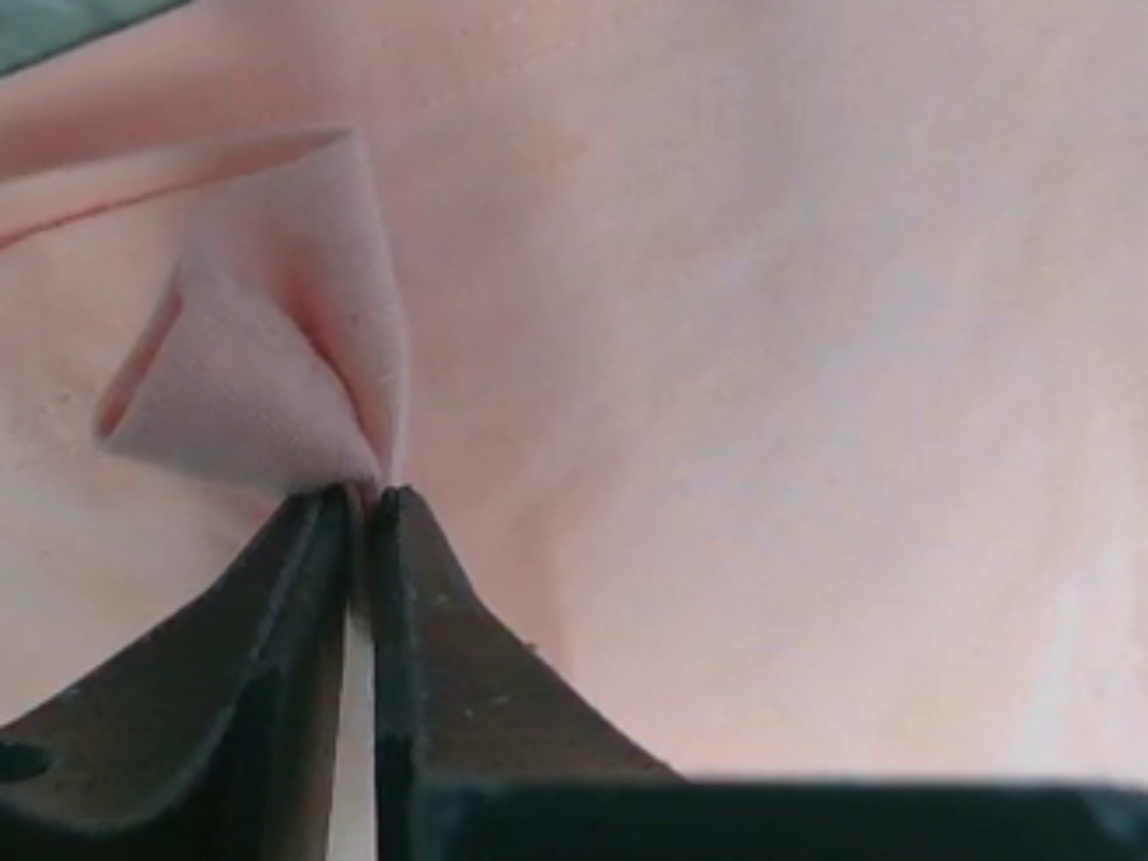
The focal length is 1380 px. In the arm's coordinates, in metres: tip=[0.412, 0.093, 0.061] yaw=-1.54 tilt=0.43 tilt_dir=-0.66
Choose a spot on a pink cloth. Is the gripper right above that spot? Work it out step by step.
Pink cloth: pixel (946, 176)
Going straight down, the gripper lands at: (276, 296)
Gap right in the image: about 0.101 m
Gap up in the image: about 0.009 m
Image right, in the arm's axes = (cos(yaw), sin(yaw)) = (cos(-1.54), sin(-1.54)) = (0.031, -1.000)
Image up, in the arm's axes = (-sin(yaw), cos(yaw)) = (1.000, 0.031)
Move = gap right * image right + gap up * image up = 0.101 * (0.031, -1.000) + 0.009 * (1.000, 0.031) = (0.012, -0.101) m
New position = tip + move = (0.412, 0.093) + (0.012, -0.101) = (0.424, -0.008) m
Length of the move = sqrt(0.012^2 + (-0.101)^2) = 0.102 m
Lined up (within 0.02 m)? 0.102 >= 0.02, so no
